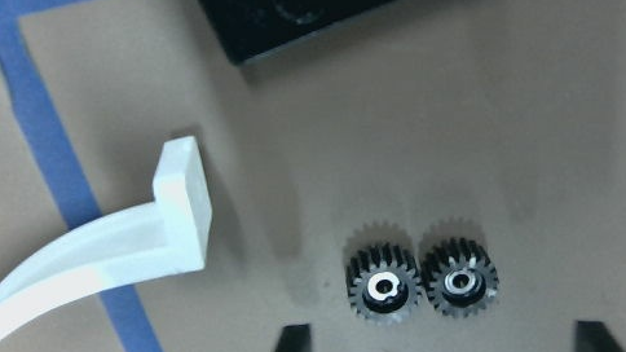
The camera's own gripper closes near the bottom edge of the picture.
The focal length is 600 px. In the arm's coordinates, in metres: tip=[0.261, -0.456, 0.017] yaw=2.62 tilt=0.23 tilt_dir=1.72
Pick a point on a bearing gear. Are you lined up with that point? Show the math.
Bearing gear: at (459, 271)
Spot straight below the gripper: (427, 308)
Offset right in the picture: about 0.010 m
Offset up in the picture: about 0.011 m
Picture right, in the arm's axes = (cos(yaw), sin(yaw)) = (cos(2.62), sin(2.62)) = (-0.867, 0.498)
Picture up, in the arm's axes = (-sin(yaw), cos(yaw)) = (-0.498, -0.867)
Move = offset right * picture right + offset up * picture up = 0.010 * (-0.867, 0.498) + 0.011 * (-0.498, -0.867) = (-0.014, -0.005) m
New position = tip + move = (0.261, -0.456) + (-0.014, -0.005) = (0.247, -0.461) m
Length of the move = sqrt((-0.014)^2 + (-0.005)^2) = 0.015 m
Lined up (within 0.02 m)? 0.015 < 0.02, so yes
